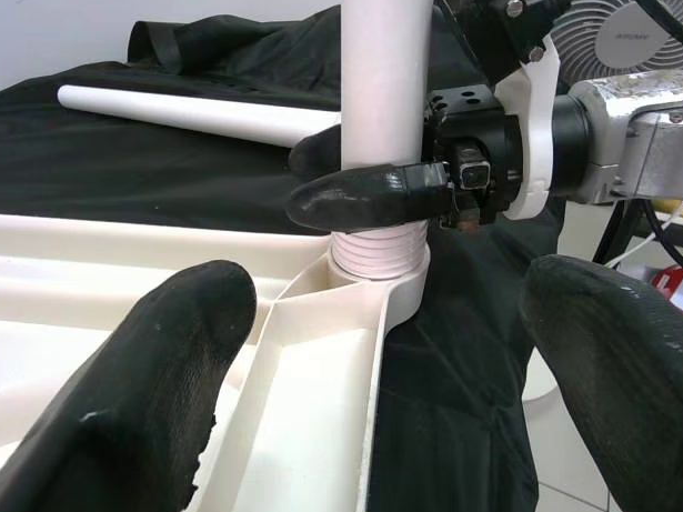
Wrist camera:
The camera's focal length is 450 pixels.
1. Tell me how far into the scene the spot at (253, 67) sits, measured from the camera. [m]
Around 0.562 m.
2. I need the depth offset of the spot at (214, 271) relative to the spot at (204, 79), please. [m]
Around -0.466 m.
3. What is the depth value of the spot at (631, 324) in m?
Around 0.068 m.
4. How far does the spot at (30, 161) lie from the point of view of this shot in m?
Around 0.393 m.
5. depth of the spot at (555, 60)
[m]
Around 0.176 m.
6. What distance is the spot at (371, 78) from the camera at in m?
Around 0.190 m.
